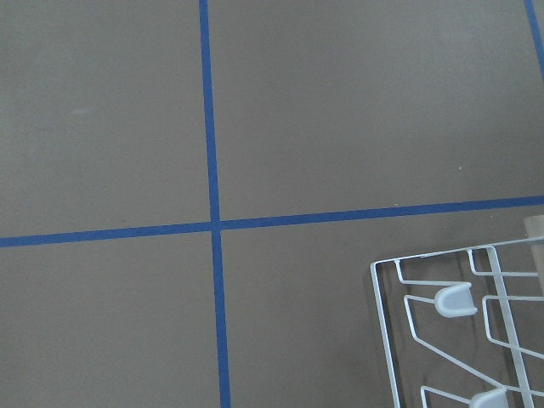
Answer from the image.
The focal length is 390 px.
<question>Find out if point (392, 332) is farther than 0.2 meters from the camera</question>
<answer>Yes.</answer>
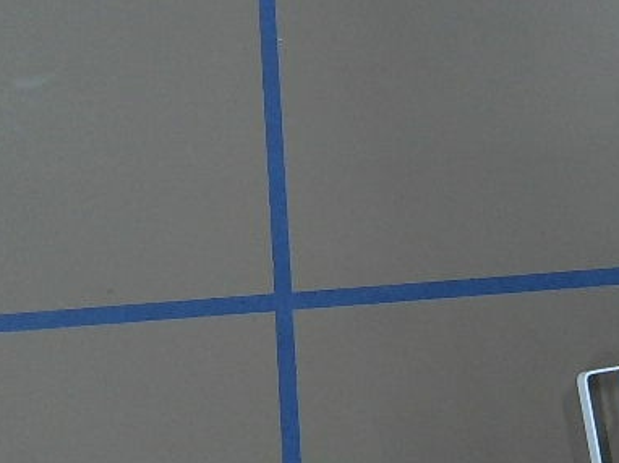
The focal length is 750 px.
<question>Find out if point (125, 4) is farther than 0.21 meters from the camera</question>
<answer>Yes.</answer>
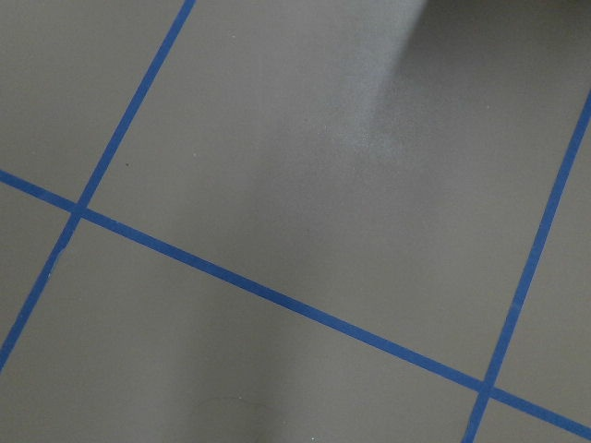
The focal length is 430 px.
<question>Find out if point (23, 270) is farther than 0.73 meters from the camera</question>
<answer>No.</answer>
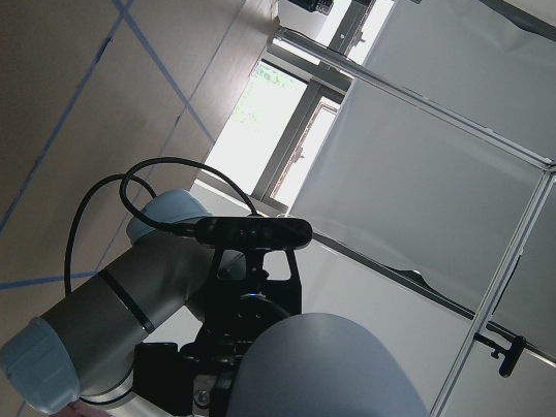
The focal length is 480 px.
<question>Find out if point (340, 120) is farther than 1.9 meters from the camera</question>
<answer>Yes.</answer>
